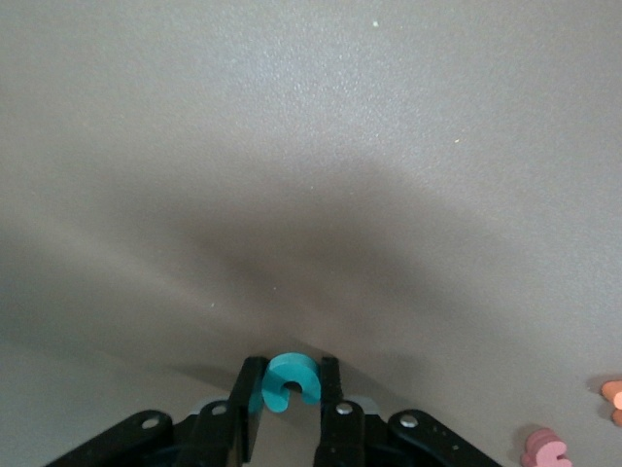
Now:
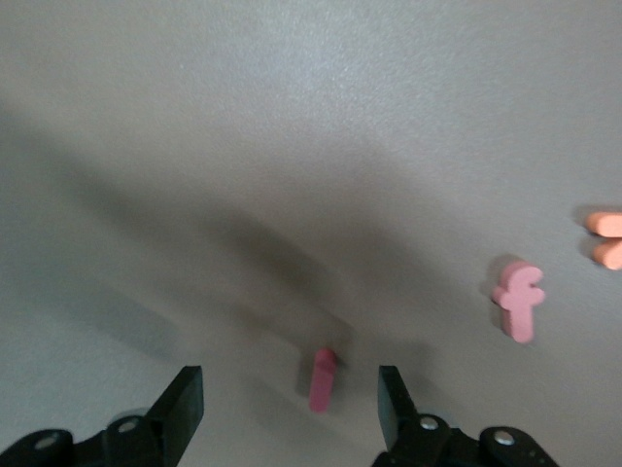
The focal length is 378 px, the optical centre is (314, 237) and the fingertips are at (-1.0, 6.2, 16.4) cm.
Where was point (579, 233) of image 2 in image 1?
[597, 400]
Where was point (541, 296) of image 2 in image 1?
[569, 465]
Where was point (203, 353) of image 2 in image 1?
out of view
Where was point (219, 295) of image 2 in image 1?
out of view
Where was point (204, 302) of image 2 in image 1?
out of view
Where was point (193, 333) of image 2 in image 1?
out of view
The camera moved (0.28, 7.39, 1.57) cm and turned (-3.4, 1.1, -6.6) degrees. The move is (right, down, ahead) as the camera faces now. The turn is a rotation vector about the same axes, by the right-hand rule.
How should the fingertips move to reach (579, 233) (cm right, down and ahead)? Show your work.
Same point in image 1: (597, 400)
Lens distortion: small
With the camera's turn undone = (597, 400) rotated by (3.4, -1.1, 6.6) degrees = (560, 402)
Shift in y = 402 − 233 = 169 px
Pixels from centre = 402 − 237 = 165 px
Depth = (focal length × move down − pixels from centre × move ahead) ÷ shift = (378 × 7.39 − 165 × 1.57) ÷ 169 = (2793.42 − 259.05) ÷ 169 = 2534.37 ÷ 169 = 15.0 cm
Right of the camera ≈ 10.7 cm
Down from the camera ≈ -0.2 cm
From the fingertips = (right, down, depth) − fingertips = (10.7, -0.2, 15.0) − (-1.0, 6.2, 16.4) = (11.7, -6.4, -1.4) cm
Is that point where the fingertips would close? no
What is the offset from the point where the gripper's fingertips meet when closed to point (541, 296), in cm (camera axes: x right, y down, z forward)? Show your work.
Same point in image 1: (569, 465)
Lens distortion: small
With the camera's turn undone = (569, 465) rotated by (3.4, -1.1, 6.6) degrees = (525, 459)
Shift in y = 459 − 296 = 163 px
Pixels from centre = 459 − 237 = 222 px
Depth = (focal length × move down − pixels from centre × move ahead) ÷ shift = (378 × 7.39 − 222 × 1.57) ÷ 163 = (2793.42 − 348.54) ÷ 163 = 2444.88 ÷ 163 = 15.0 cm
Right of the camera = (x − centre x) × depth ÷ focal length = (541 − 314) × 15.0 ÷ 378 = 9.0 cm
Down from the camera = (y − centre y) × depth ÷ focal length = (296 − 237) × 15.0 ÷ 378 = 2.3 cm
From the fingertips = (right, down, depth) − fingertips = (9.0, 2.3, 15.0) − (-1.0, 6.2, 16.4) = (10.0, -3.9, -1.4) cm
Is that point where the fingertips would close? no
